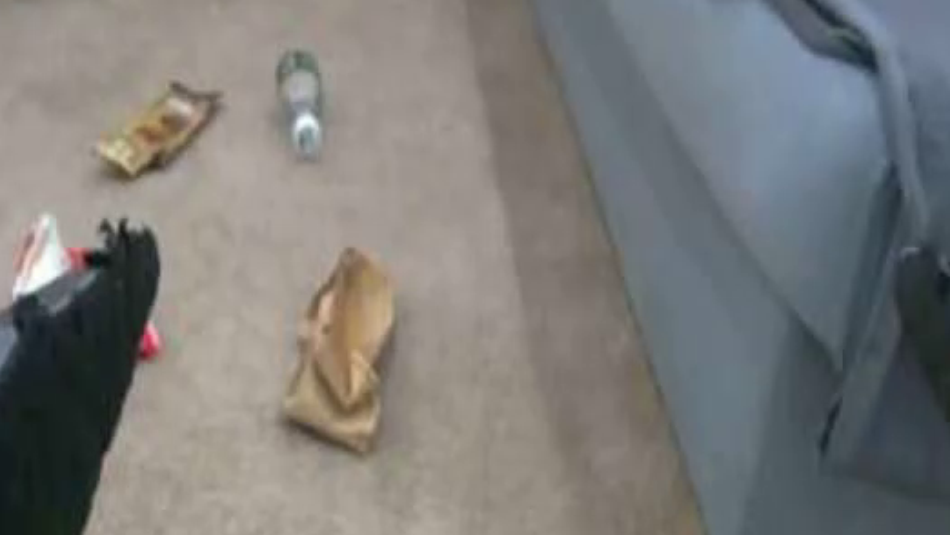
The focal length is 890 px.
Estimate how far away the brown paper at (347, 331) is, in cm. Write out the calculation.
True span ≈ 16.1 cm
Endpoints: (324, 441), (364, 254)
Span in the image = sqrt((364 - 324)^2 + (441 - 254)^2) = 191 px
Depth = focal length * true span / span in the image = 890 * 16.1 / 191 = 75.0 cm
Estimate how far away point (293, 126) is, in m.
1.107
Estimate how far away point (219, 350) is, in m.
0.805
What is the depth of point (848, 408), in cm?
49.3
